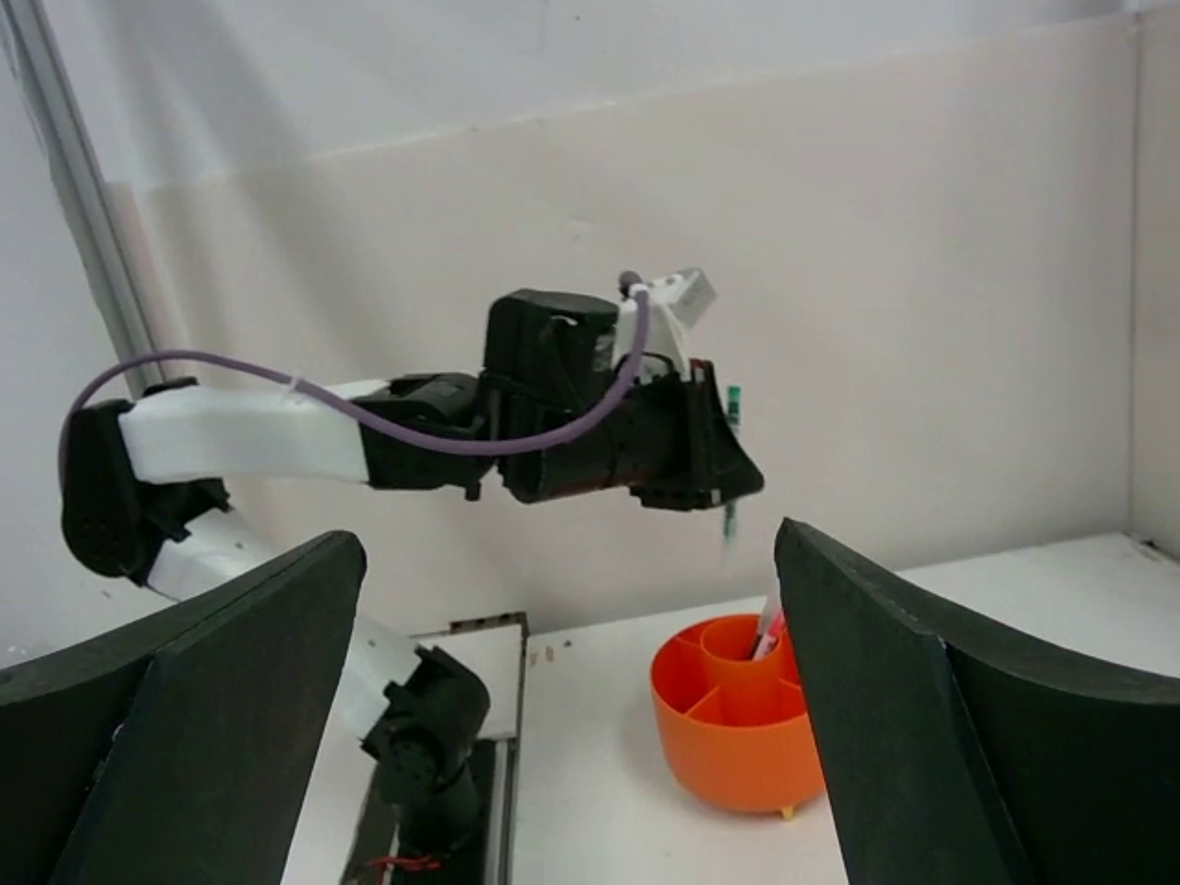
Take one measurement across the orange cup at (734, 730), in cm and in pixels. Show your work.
Physical size ~ 13.9 cm
Opposite edges: (708, 622), (755, 812)
Size in pixels = sqrt((755 - 708)**2 + (812 - 622)**2) = 196 px
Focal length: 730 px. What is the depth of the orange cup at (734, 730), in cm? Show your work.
Depth = focal length * physical size / size in pixels = 730 * 13.9 / 196 = 51.8 cm
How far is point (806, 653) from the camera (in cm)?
13.0
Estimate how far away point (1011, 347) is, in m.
0.799
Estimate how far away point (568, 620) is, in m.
0.876
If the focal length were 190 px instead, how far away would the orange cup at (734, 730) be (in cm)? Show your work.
Depth = focal length * physical size / size in pixels = 190 * 13.9 / 196 = 13.5 cm
